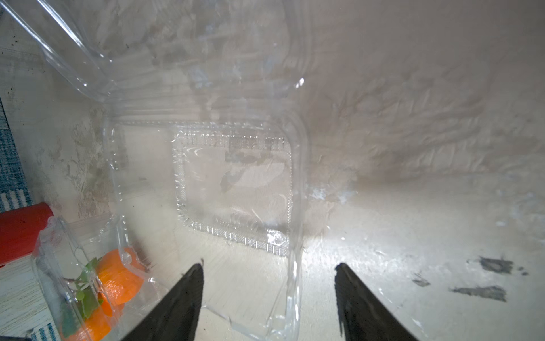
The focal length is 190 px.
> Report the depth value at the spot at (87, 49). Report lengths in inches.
Roughly 9.6 in.
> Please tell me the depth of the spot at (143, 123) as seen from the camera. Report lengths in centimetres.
Looks like 22.0 cm.
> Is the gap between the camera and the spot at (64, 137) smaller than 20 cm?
No
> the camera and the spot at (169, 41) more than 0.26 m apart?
No
